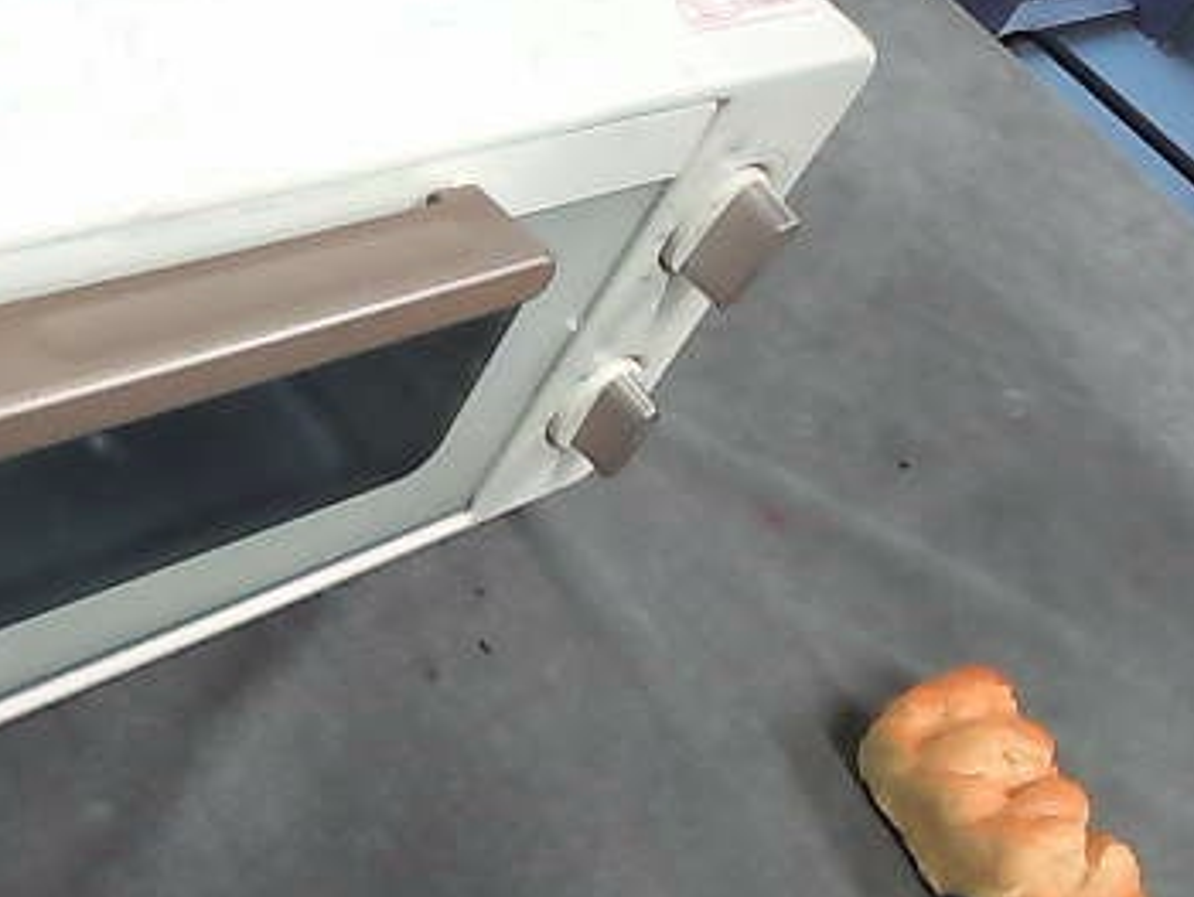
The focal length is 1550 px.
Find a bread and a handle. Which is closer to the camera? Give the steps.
Bread: pixel (997, 830), depth ≈ 48.2 cm
Handle: pixel (73, 363), depth ≈ 25.1 cm
Comparison: 25.1 < 48.2
Closer to the camera: handle
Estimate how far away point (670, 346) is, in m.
0.477
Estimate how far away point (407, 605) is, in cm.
50.6
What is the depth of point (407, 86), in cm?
31.2
